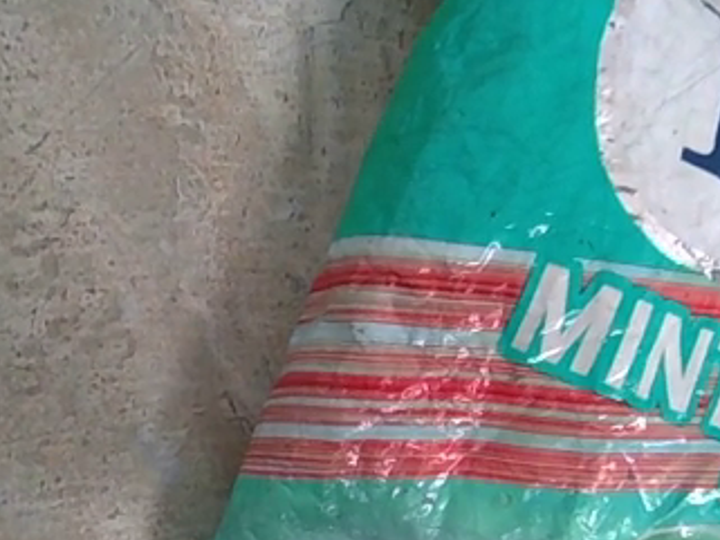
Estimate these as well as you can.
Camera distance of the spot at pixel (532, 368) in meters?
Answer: 0.088 meters, roughly.
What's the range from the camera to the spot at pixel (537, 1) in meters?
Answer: Roughly 0.088 meters.
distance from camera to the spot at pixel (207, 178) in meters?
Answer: The depth is 0.092 meters.
